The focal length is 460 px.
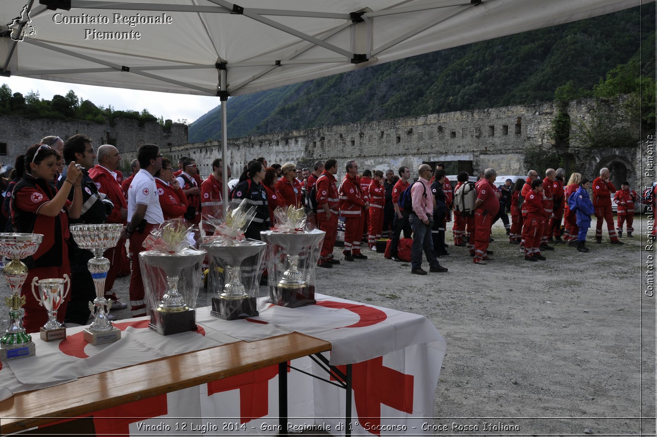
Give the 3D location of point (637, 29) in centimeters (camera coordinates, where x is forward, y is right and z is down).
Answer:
(5169, 3488, -2135)

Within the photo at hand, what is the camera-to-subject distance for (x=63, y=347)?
6.58 feet

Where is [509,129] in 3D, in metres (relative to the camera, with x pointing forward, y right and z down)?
(28.14, 11.16, -5.46)

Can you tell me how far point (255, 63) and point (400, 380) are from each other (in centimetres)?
421

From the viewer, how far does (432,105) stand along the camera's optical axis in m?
63.1

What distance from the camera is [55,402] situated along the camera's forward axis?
60.6 inches

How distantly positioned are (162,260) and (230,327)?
527 mm

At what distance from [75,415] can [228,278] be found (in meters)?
1.13

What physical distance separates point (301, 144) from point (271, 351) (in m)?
34.5

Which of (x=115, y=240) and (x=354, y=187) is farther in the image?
(x=354, y=187)

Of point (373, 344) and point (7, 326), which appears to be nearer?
point (373, 344)

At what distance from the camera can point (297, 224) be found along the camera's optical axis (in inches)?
114

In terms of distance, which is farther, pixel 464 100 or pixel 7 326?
pixel 464 100

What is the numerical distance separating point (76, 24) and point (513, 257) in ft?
29.4

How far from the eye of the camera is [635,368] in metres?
3.98

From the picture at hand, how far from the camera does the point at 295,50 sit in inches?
208

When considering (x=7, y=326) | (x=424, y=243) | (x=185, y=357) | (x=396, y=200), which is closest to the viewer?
(x=185, y=357)

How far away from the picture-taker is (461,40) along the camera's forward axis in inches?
156

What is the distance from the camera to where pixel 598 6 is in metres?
3.07

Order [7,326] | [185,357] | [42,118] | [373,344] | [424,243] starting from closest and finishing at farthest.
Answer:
1. [185,357]
2. [373,344]
3. [7,326]
4. [424,243]
5. [42,118]

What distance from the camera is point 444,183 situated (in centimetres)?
1105

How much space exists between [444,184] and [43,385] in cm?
1041

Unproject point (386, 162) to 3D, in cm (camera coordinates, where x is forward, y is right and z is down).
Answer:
(3291, 418, -402)
